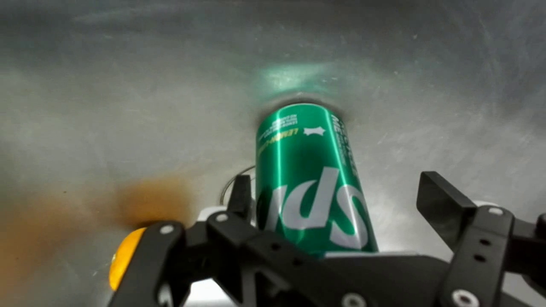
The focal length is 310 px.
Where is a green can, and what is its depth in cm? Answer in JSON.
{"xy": [312, 209], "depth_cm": 13.1}
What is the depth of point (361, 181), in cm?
24.1
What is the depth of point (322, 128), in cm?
16.7
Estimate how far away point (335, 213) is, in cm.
13.0
